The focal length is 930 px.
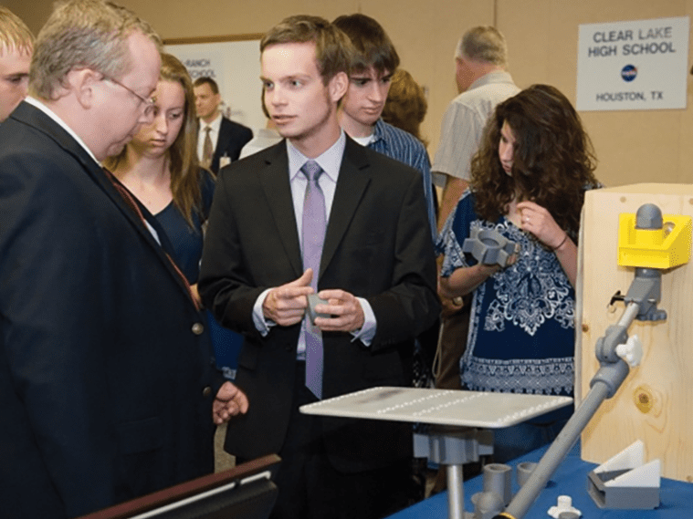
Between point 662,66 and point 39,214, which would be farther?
point 662,66

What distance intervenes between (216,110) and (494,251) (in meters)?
5.21

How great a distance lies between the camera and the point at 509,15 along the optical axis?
6097 mm

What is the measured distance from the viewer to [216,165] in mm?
6294

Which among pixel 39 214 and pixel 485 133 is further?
pixel 485 133

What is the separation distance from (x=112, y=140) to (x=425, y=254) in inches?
33.4

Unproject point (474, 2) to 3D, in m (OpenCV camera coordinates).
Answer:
(0.85, -1.71, 6.23)

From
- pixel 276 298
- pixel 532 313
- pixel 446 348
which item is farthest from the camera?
pixel 446 348

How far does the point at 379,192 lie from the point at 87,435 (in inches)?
39.5

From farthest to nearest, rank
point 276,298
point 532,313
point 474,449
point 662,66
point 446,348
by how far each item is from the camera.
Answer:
1. point 662,66
2. point 446,348
3. point 532,313
4. point 276,298
5. point 474,449

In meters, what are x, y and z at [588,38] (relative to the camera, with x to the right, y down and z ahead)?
(1.50, -1.37, 5.84)

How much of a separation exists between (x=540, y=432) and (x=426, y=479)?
167 cm

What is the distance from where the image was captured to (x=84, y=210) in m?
1.43

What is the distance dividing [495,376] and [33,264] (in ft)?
4.36

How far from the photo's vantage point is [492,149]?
259 cm

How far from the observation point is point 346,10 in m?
6.77

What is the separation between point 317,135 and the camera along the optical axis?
2.21 metres

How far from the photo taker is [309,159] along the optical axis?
2.21m

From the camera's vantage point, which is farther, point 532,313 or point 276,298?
point 532,313

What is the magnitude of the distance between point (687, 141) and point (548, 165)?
3501 millimetres

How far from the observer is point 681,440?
1794 millimetres

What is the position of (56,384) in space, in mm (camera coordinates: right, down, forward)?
(-429, 185, 1358)

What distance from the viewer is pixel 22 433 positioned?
1.46 metres
